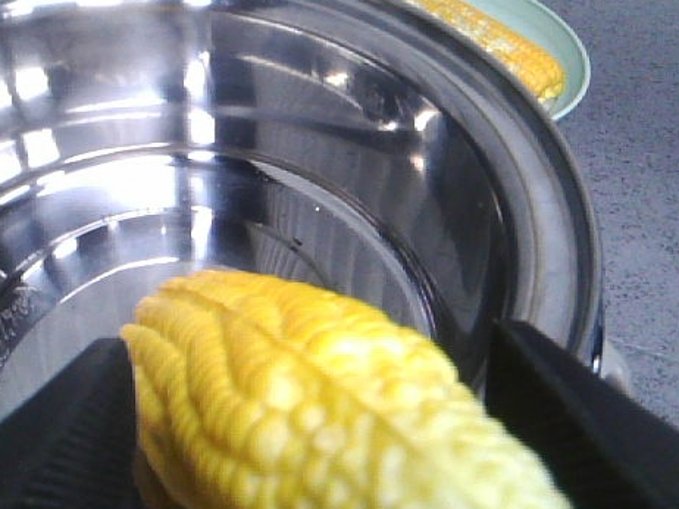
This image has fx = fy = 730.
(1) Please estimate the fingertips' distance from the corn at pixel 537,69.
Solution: About 0.332 m.
